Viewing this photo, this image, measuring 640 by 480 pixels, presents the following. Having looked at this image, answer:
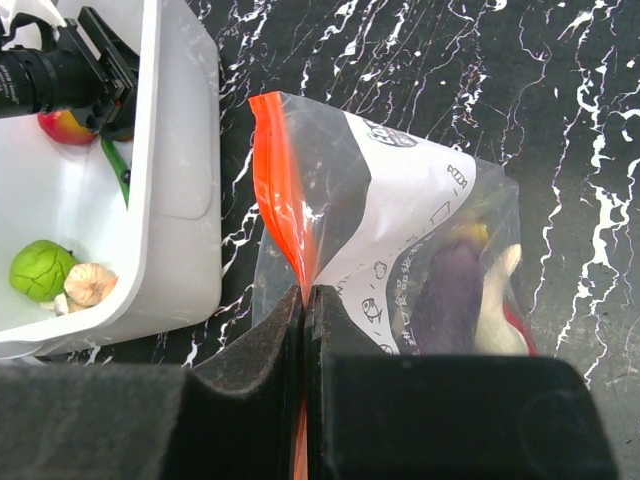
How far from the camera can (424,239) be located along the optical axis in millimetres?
150

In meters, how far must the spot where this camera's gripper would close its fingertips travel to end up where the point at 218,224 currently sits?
0.32

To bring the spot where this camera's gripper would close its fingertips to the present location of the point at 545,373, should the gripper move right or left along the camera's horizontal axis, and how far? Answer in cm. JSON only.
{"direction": "right", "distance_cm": 2.2}

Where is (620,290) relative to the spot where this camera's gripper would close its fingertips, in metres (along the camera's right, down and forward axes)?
(0.221, 0.018, 0.155)

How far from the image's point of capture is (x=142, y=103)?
362 mm

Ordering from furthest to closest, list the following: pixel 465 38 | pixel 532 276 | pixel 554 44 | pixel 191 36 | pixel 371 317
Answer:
pixel 191 36 → pixel 465 38 → pixel 554 44 → pixel 532 276 → pixel 371 317

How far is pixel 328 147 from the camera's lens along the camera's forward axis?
0.452 feet

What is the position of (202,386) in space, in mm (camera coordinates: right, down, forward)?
(-11, 14, 41)

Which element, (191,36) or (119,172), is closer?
(191,36)

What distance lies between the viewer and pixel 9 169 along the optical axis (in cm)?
54.4

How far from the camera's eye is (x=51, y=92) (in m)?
0.40

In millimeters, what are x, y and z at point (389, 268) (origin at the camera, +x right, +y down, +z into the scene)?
(24, 10, 147)

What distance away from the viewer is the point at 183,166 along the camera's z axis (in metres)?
0.41

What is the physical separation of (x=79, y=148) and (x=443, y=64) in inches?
19.58

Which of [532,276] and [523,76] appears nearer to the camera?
[532,276]

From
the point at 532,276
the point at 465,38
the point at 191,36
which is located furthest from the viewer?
the point at 191,36

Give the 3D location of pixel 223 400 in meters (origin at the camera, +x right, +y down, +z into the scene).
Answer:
(-0.010, 0.016, 0.044)

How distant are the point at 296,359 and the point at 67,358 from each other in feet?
1.65

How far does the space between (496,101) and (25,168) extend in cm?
56.6

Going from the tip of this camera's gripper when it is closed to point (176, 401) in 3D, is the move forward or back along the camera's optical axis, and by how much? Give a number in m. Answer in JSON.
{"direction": "back", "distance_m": 0.113}

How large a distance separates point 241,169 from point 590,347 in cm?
37.1

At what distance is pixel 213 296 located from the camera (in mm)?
421

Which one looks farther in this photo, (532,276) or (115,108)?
(115,108)

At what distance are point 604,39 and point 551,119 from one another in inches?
3.38

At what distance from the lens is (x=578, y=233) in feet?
1.07

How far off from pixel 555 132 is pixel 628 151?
0.183 ft

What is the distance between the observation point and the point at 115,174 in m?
0.56
